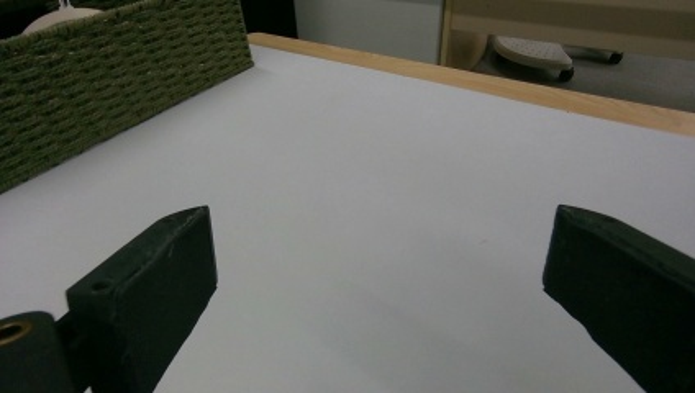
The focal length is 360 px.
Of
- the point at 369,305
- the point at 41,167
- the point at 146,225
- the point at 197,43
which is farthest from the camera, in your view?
the point at 197,43

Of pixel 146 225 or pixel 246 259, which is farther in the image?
pixel 146 225

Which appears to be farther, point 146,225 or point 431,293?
point 146,225

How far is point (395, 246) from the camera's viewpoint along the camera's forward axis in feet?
0.862

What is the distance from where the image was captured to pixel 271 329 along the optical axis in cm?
22.2

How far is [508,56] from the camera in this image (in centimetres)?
170.6

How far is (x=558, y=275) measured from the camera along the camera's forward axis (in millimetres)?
87

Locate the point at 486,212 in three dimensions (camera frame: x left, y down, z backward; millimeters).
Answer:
(-110, 13, -281)

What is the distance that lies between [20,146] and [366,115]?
34.9cm

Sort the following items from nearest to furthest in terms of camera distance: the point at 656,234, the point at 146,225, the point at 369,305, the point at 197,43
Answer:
the point at 369,305 → the point at 656,234 → the point at 146,225 → the point at 197,43

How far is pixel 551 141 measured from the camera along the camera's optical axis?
1.115 ft

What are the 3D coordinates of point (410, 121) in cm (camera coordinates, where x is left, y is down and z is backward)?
(-6.9, -8.0, -38.7)

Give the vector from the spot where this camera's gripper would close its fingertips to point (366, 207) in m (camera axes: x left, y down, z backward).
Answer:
(-0.007, 0.003, -0.184)

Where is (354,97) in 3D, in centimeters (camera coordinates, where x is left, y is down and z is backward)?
(-1.0, -12.2, -43.9)

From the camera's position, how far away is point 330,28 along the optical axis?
5.412ft

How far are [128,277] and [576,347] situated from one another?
22.6 centimetres

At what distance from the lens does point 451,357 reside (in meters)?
0.200

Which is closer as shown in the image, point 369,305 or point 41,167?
point 369,305

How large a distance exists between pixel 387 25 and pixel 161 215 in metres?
1.446

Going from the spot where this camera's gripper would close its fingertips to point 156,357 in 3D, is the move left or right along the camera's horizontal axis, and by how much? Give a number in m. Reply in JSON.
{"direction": "left", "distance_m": 0.047}

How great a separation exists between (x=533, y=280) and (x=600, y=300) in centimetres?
17.3

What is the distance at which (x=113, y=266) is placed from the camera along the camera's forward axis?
0.219 ft

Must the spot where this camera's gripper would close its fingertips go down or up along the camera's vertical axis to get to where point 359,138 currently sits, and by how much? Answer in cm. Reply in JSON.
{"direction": "up", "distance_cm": 6.7}

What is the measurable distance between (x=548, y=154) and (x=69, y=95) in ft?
1.567

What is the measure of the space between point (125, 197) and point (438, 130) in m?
0.312

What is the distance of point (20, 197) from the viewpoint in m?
0.343

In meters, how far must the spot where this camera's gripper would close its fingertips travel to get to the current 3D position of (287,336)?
0.139
